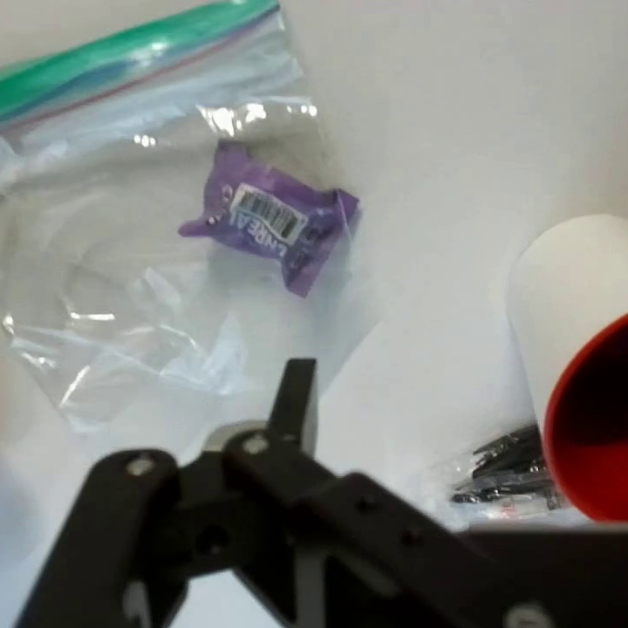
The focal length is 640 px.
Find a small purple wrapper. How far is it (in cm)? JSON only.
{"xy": [269, 216], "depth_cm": 26.3}
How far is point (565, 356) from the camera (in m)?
0.18
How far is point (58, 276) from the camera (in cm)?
28.9
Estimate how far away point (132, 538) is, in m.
0.09
